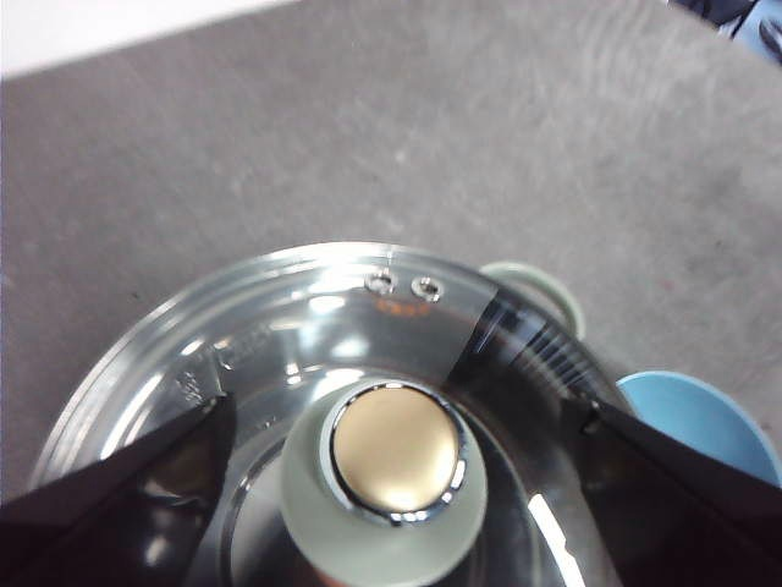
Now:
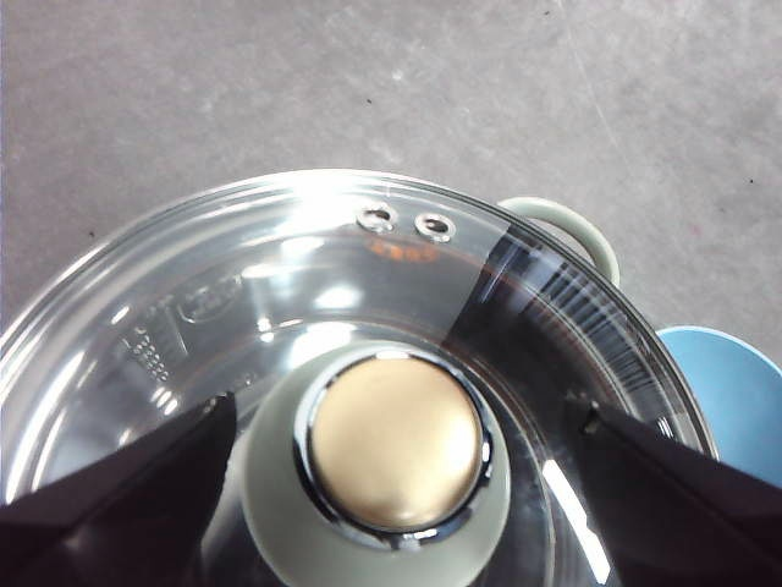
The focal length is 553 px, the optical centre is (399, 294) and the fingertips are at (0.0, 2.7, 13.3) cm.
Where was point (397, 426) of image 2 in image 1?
[396, 437]
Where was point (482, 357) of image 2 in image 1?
[476, 400]
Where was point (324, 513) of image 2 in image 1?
[342, 499]
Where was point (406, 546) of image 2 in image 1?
[402, 523]
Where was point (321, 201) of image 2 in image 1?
[335, 269]
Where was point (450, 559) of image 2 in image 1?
[436, 541]
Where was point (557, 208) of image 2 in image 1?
[533, 271]
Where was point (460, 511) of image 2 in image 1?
[442, 500]
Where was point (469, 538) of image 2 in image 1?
[451, 524]
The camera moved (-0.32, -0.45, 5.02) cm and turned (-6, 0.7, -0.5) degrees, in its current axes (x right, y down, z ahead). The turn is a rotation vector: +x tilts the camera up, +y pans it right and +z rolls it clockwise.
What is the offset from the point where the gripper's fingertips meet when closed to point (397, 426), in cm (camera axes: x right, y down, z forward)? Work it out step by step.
Match in image 1: (396, 437)
Lens distortion: small
Corrected for the turn = (396, 437) rotated by (6, -0.7, 0.5) degrees = (388, 377)
Disparity in y = 377 - 426 = -49 px
Pixels from centre = 377 - 294 = 83 px
Depth = (focal length * move down - pixels from centre * move ahead) / disparity = (553 * (-0.45) - 83 * 5.02) / (-49) = (-248.85 - 416.66) / (-49) = -665.51 / (-49) = 13.6 cm
Right of the camera = (x - centre x) * depth / focal length = (397 - 399) * 13.6 / 553 = 0.0 cm
Down from the camera = (y - centre y) * depth / focal length = (426 - 294) * 13.6 / 553 = 3.2 cm
Offset = (right, down, depth) - fingertips = (0.0, 3.2, 13.6) - (0.0, 2.7, 13.3) = (0.0, 0.5, 0.3) cm
Would closing now pinch that exact spot? yes
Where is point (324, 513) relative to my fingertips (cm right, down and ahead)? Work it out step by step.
Match in image 1: (342, 499)
Lens distortion: small
Corrected for the turn = (342, 499) rotated by (6, -0.7, 0.5) degrees = (336, 435)
Disparity in y = 435 - 513 = -78 px
Pixels from centre = 435 - 294 = 141 px
Depth = (focal length * move down - pixels from centre * move ahead) / disparity = (553 * (-0.45) - 141 * 5.02) / (-78) = (-248.85 - 707.82) / (-78) = -956.67 / (-78) = 12.3 cm
Right of the camera = (x - centre x) * depth / focal length = (324 - 399) * 12.3 / 553 = -1.7 cm
Down from the camera = (y - centre y) * depth / focal length = (513 - 294) * 12.3 / 553 = 4.9 cm
Offset = (right, down, depth) - fingertips = (-1.7, 4.9, 12.3) - (0.0, 2.7, 13.3) = (-1.7, 2.2, -1.0) cm
Would closing now pinch that exact spot? maybe
